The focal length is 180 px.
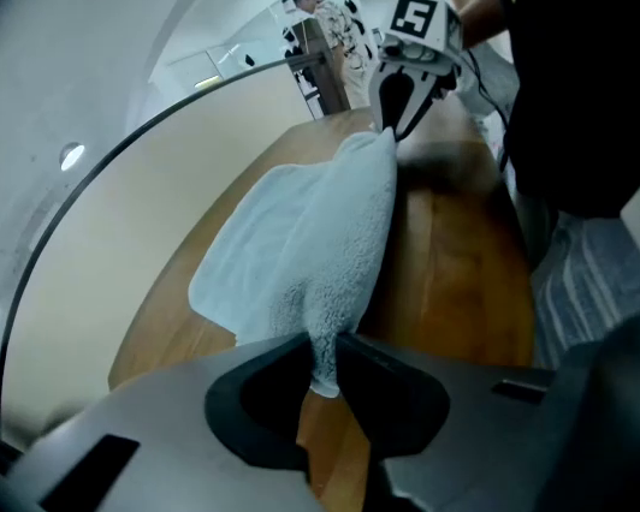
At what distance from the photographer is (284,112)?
0.57 m

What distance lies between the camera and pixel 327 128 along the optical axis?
448mm

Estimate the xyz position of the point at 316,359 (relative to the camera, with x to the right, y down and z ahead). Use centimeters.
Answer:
(-0.2, 6.2, 10.0)

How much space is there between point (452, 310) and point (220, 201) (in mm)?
500

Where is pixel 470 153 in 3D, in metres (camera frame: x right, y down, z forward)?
(0.219, -0.146, 0.193)

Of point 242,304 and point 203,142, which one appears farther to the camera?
point 203,142

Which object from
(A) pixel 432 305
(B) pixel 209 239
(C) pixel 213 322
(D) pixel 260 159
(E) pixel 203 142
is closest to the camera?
(A) pixel 432 305

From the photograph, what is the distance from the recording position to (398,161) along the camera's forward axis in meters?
0.24

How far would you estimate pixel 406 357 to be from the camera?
2.65 inches

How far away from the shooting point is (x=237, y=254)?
0.22 meters

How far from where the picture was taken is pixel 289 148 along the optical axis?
45.2 centimetres

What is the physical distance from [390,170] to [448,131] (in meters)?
0.22

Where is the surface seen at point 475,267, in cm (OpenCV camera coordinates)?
(13.0, 1.1, 12.4)

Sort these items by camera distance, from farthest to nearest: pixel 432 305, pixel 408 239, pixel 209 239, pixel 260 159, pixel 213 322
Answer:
pixel 260 159, pixel 209 239, pixel 213 322, pixel 408 239, pixel 432 305

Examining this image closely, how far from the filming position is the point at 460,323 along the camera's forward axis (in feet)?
0.36

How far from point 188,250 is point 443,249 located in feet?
1.44

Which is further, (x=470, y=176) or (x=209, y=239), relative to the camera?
(x=209, y=239)

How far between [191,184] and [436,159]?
0.51 m

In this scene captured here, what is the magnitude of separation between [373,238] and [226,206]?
373 mm

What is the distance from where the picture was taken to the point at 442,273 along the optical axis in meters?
0.14

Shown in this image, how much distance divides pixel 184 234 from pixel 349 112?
0.60 m

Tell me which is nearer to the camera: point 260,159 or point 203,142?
point 203,142

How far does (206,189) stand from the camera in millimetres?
410
